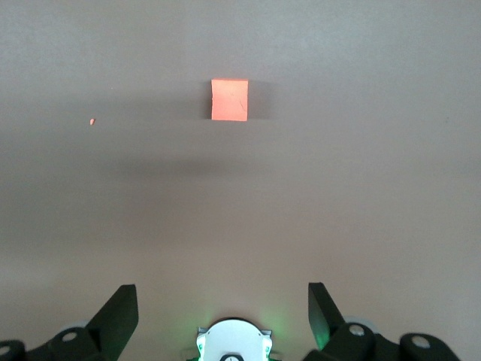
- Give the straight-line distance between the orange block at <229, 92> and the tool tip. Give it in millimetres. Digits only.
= 386
